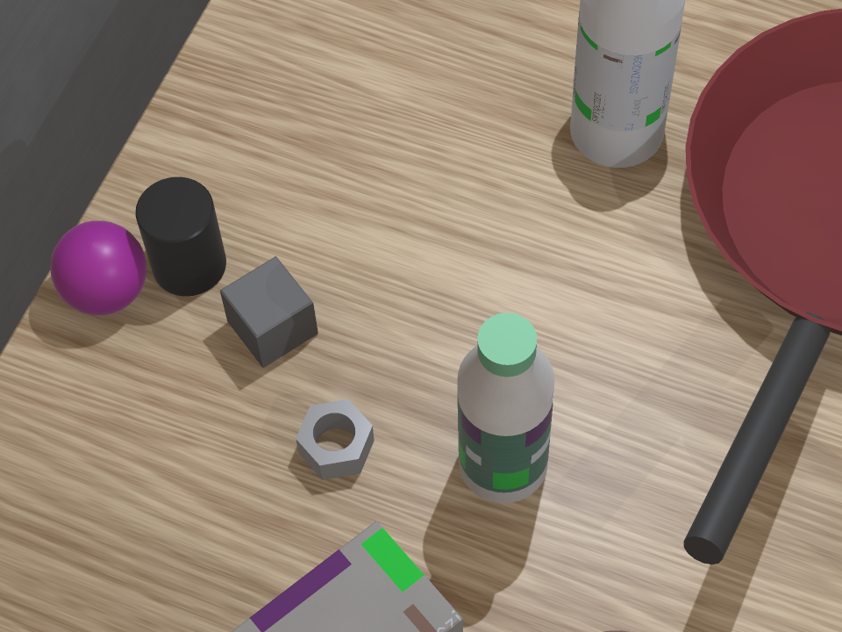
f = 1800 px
Query: How far are the ball at x=98, y=268 and the bottle at x=504, y=411 from each other?
Options: 13.5 centimeters | 27.0 centimeters | 54.2 centimeters
Result: 27.0 centimeters
Query: So how far away from us is the ball at x=98, y=268 in this picture?
Options: 104.8 centimeters | 55.7 centimeters
Result: 104.8 centimeters
Query: Based on this photo, what's the distance between the cylinder at x=181, y=235 and the cube at x=269, y=312?
Options: 6.7 centimeters | 3.6 centimeters
Result: 6.7 centimeters
Query: Depth estimate for the bottle at x=504, y=411, please.
Options: 131.3 centimeters | 93.1 centimeters
Result: 93.1 centimeters
Query: How far away does the cube at x=269, y=312 sit from the point where this was shot?
Options: 212.4 centimeters | 104.6 centimeters
Result: 104.6 centimeters
Query: How far does the camera sit from the cylinder at x=181, y=235?
Options: 165.4 centimeters | 262.0 centimeters | 65.9 centimeters | 104.4 centimeters
Result: 104.4 centimeters
Query: depth from camera for the spot at x=224, y=44
Options: 57.6 centimeters | 119.2 centimeters
Result: 119.2 centimeters
